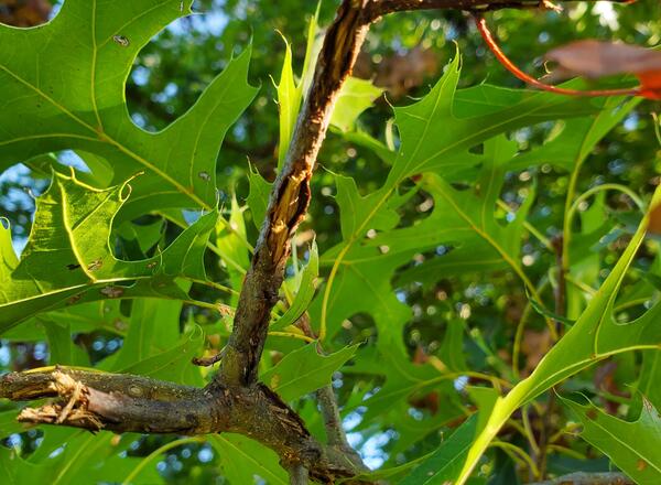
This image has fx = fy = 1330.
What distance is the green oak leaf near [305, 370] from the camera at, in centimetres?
Around 37.5 cm
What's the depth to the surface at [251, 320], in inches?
Around 13.0 in
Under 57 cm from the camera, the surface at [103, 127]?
Yes
